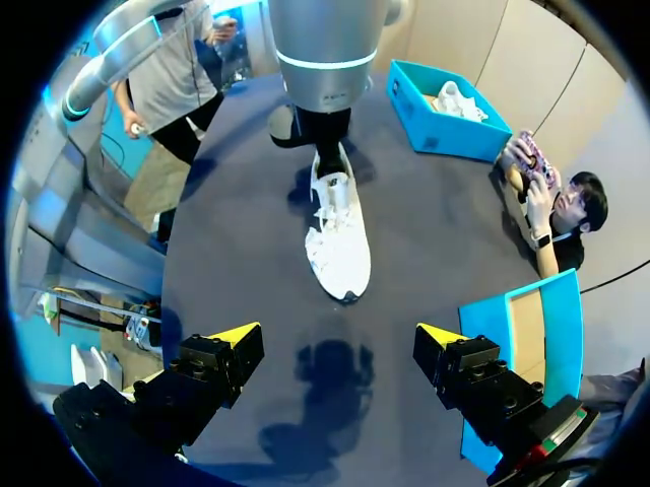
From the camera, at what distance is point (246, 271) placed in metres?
0.390

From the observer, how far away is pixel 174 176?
144.5cm

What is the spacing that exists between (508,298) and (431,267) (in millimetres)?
180

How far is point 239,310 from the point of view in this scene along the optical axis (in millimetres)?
362

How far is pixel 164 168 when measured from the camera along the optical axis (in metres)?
1.491

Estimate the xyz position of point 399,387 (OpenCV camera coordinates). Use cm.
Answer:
(10.9, 25.0, 32.0)

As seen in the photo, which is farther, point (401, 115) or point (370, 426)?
point (401, 115)

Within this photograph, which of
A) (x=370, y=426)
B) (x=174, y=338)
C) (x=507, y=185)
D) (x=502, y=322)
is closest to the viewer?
(x=502, y=322)

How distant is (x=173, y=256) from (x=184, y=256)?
0.039m

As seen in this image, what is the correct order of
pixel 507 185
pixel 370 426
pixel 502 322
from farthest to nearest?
pixel 507 185 → pixel 370 426 → pixel 502 322

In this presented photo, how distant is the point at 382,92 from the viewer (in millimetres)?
627

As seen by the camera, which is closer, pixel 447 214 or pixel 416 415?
pixel 416 415

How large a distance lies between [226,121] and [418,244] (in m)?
0.711

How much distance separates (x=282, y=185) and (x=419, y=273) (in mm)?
351

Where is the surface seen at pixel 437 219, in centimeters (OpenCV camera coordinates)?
(21.8, -6.7, 43.9)

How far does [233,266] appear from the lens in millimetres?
392

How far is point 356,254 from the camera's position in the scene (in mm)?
335

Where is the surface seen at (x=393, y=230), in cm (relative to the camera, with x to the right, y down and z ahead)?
(11.0, -3.8, 42.7)

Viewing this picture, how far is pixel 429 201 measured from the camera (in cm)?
45.5

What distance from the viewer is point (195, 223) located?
0.424 metres

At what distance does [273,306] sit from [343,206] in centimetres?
21.8

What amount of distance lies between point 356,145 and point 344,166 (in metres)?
0.195
